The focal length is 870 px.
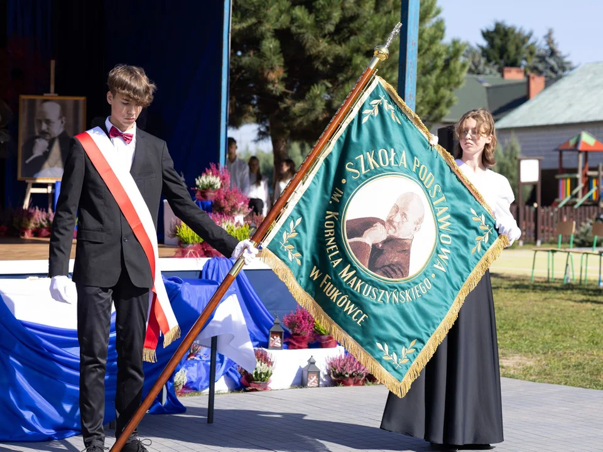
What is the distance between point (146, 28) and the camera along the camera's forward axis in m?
12.6

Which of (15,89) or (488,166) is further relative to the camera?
(15,89)

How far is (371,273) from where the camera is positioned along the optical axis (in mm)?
4523

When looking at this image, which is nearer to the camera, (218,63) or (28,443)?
(28,443)

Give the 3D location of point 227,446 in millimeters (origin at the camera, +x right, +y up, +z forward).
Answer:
(-418, -1235, 4906)

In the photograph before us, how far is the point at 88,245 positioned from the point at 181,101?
769 centimetres

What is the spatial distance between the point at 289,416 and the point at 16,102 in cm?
972

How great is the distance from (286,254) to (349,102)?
0.83 m

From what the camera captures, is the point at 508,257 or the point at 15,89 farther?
the point at 508,257

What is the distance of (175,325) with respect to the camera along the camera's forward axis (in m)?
4.67

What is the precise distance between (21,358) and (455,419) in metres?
2.41

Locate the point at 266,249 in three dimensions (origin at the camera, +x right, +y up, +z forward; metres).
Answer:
(-0.18, -0.12, 4.39)

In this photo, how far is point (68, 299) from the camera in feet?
13.2

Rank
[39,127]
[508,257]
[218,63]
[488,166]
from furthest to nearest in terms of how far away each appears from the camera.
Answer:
[508,257] → [39,127] → [218,63] → [488,166]

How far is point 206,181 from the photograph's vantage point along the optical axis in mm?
8602

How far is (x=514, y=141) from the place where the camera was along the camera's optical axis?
36562mm

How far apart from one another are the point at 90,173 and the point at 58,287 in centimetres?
56

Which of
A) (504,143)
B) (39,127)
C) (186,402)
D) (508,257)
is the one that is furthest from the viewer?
(504,143)

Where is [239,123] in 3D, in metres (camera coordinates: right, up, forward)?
(-1.37, 2.25, 19.19)

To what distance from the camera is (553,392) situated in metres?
6.98

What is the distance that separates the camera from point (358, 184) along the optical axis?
4539 millimetres

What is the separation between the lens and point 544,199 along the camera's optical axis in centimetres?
4072

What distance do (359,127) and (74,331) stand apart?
2062 millimetres
